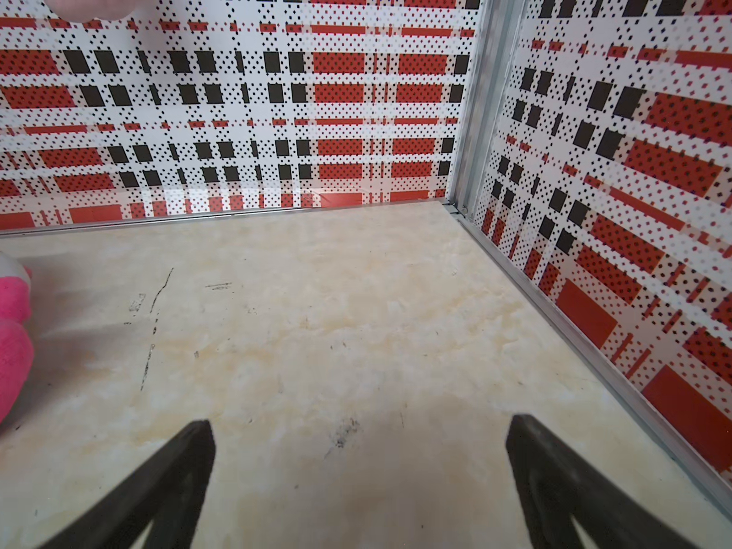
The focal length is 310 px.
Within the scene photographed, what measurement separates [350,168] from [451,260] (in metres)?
0.223

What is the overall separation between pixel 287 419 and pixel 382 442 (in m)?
0.067

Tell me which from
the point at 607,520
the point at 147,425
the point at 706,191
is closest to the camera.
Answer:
the point at 607,520

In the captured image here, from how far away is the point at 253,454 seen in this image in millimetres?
197

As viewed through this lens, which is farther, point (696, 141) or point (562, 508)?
point (696, 141)

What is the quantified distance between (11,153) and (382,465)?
565mm

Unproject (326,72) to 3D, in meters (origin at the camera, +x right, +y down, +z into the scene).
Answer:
(-0.054, -0.254, 0.409)

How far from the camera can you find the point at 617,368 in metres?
0.316

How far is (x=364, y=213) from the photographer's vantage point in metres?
0.449

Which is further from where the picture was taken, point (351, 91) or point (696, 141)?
point (351, 91)

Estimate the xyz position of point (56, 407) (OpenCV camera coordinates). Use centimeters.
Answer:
(-21.8, 8.7, 21.1)

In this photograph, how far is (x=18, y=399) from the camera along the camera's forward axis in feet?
0.700

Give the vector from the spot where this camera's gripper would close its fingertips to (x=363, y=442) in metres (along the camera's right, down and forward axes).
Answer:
(0.000, 0.055, 0.110)

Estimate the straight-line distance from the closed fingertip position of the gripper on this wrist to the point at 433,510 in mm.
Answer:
122

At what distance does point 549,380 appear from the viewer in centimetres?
25.1

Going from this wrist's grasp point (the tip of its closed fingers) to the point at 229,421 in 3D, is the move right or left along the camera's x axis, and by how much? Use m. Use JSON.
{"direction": "left", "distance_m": 0.092}

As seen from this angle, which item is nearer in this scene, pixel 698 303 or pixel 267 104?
pixel 698 303

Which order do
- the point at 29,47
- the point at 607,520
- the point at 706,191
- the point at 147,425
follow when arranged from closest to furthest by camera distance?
the point at 607,520 < the point at 147,425 < the point at 706,191 < the point at 29,47

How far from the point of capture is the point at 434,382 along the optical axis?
24.3 centimetres

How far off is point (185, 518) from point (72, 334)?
25.5cm

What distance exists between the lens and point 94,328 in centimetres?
26.6

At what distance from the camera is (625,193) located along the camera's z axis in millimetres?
292

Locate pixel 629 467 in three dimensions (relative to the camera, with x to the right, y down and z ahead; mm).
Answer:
(169, 116, 204)

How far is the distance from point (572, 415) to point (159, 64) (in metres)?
0.541

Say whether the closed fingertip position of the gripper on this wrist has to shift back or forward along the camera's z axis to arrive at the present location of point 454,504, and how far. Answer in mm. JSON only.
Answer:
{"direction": "forward", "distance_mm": 87}

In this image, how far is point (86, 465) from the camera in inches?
7.32

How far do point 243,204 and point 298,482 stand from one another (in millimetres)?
398
